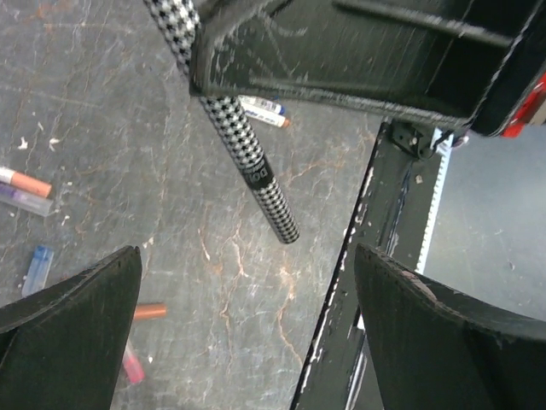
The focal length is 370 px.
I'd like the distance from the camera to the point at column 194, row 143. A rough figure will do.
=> 39 cm
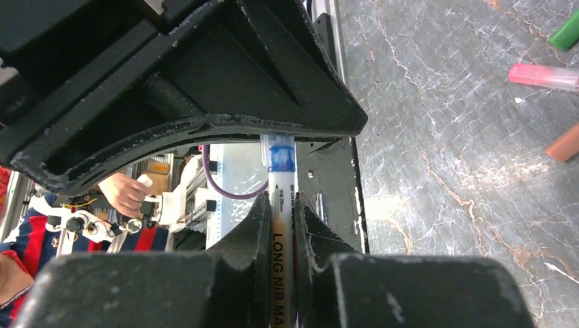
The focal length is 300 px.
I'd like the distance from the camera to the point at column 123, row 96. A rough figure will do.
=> 7 cm
